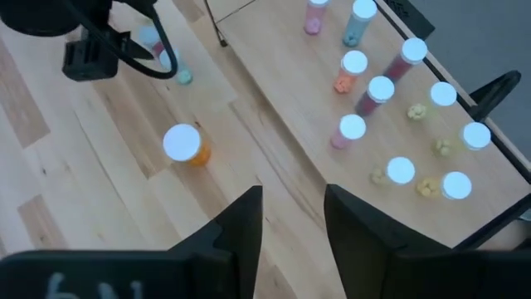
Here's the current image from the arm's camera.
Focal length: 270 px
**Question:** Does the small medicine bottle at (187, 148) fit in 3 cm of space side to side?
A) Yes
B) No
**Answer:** B) No

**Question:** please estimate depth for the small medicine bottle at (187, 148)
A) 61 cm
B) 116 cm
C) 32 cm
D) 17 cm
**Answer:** C) 32 cm

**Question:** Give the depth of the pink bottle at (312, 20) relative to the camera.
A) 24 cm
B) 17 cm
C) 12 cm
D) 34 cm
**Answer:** D) 34 cm

